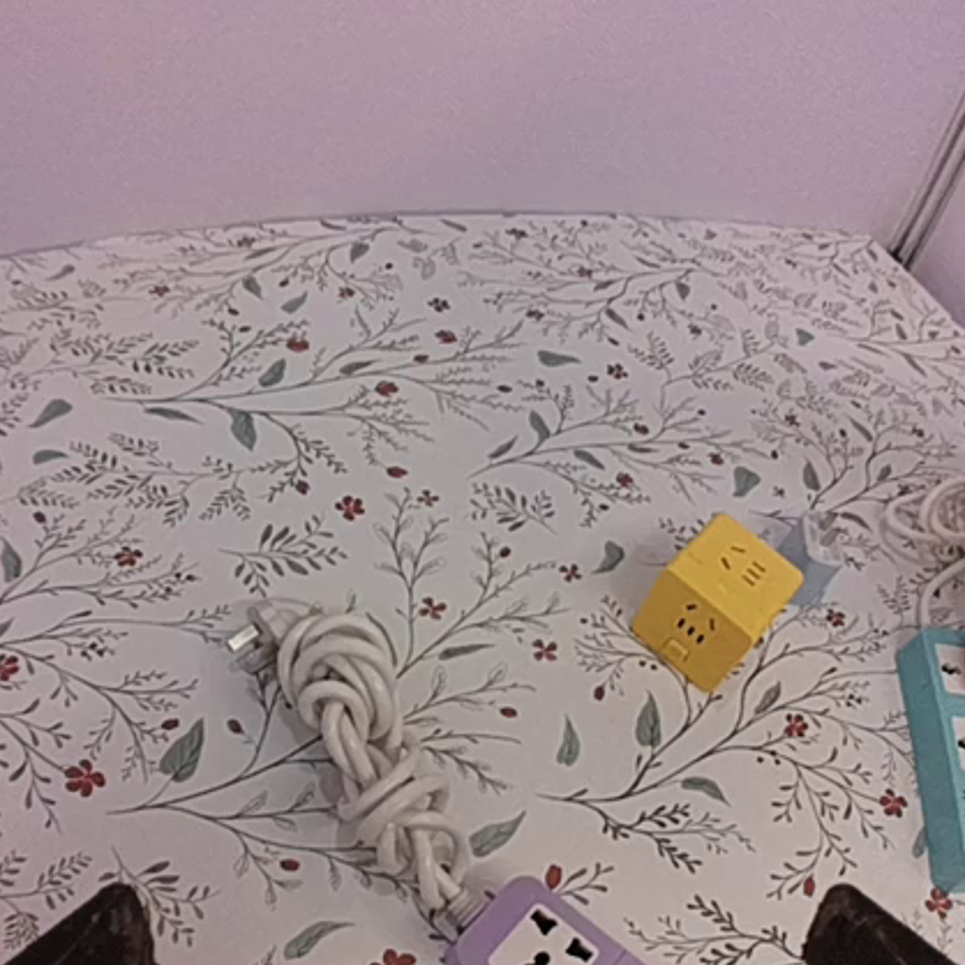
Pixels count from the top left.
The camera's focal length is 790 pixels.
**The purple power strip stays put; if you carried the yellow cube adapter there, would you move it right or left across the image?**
left

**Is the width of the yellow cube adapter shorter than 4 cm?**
no

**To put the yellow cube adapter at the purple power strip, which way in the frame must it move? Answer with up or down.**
down

